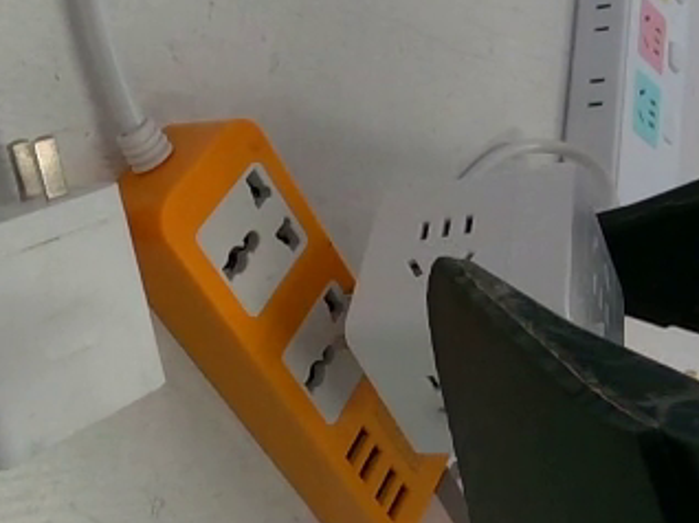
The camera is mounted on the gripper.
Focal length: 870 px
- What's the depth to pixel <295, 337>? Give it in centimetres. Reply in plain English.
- Close to 26.5 centimetres.
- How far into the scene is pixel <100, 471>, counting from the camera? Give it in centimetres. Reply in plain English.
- 24.9 centimetres or so.
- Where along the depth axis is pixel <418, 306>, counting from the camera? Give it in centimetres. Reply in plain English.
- I'd say 23.4 centimetres.
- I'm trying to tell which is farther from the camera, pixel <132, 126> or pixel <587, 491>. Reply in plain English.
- Pixel <132, 126> is further away.
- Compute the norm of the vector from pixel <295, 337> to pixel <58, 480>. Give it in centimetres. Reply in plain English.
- Estimated: 8.0 centimetres.
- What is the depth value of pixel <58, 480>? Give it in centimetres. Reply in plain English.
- 23.8 centimetres or so.
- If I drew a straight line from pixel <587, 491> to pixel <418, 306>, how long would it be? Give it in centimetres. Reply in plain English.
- Around 14.4 centimetres.
